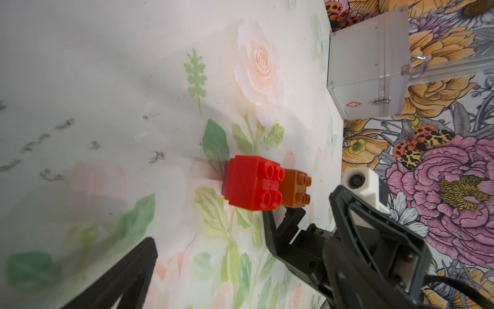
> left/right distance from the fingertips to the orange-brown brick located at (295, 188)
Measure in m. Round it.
right 0.05
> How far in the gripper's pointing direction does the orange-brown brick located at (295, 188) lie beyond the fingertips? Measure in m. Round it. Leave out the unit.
0.07
